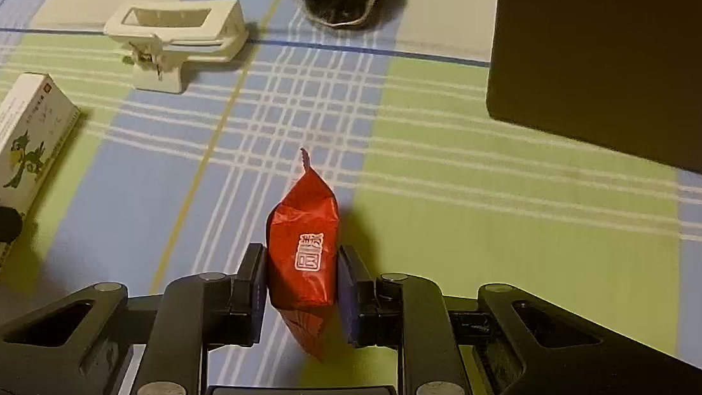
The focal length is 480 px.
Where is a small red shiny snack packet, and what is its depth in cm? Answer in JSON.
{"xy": [302, 226], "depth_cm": 13.6}
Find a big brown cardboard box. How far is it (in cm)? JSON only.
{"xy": [649, 30], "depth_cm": 12.0}
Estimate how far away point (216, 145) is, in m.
0.232
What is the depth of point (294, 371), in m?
0.169
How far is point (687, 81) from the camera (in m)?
0.126
